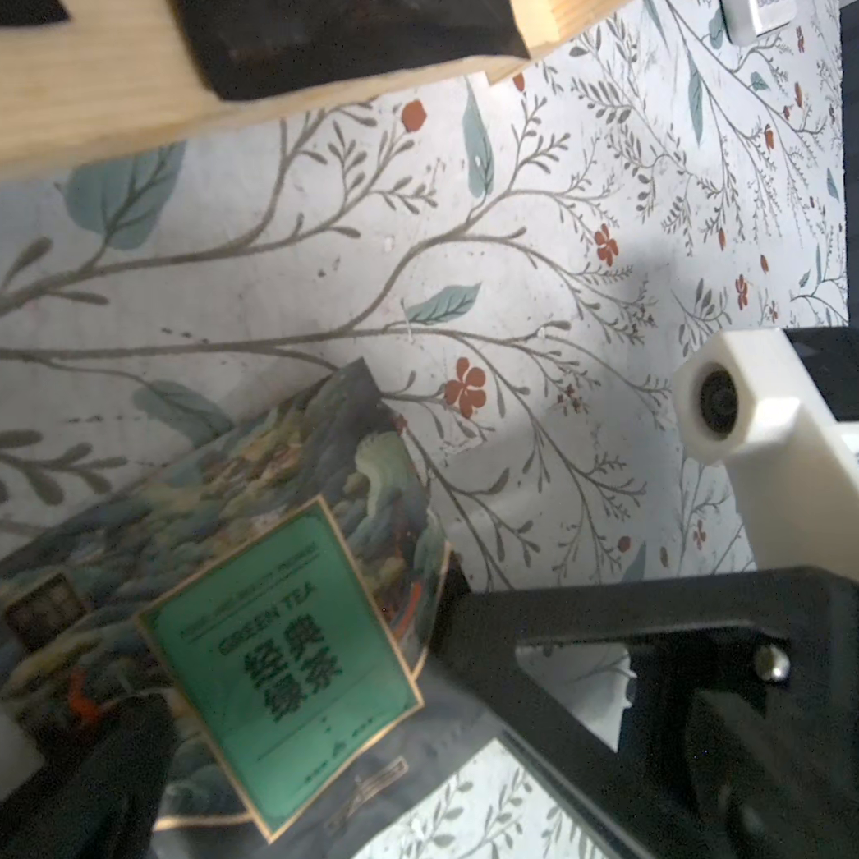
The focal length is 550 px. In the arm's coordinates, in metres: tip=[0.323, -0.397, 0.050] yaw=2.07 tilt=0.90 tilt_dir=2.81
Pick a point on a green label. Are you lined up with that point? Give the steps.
Green label: at (272, 638)
Spot straight below the gripper: (335, 677)
Error right in the image ≈ -0.013 m
Error up in the image ≈ 0.011 m
Image right, in the arm's axes = (cos(yaw), sin(yaw)) = (cos(2.07), sin(2.07)) = (-0.479, 0.878)
Image up, in the arm's axes = (-sin(yaw), cos(yaw)) = (-0.878, -0.479)
Move = error right * image right + error up * image up = -0.013 * (-0.479, 0.878) + 0.011 * (-0.878, -0.479) = (-0.003, -0.017) m
New position = tip + move = (0.323, -0.397) + (-0.003, -0.017) = (0.320, -0.414) m
Distance to move = sqrt((-0.003)^2 + (-0.017)^2) = 0.017 m
Lined up (within 0.02 m)? 0.017 < 0.02, so yes
